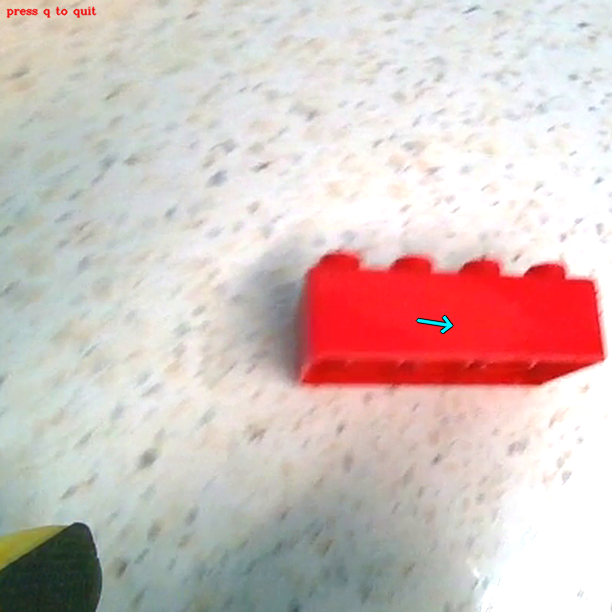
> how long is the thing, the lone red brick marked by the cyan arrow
I'd guess 2.5 inches.
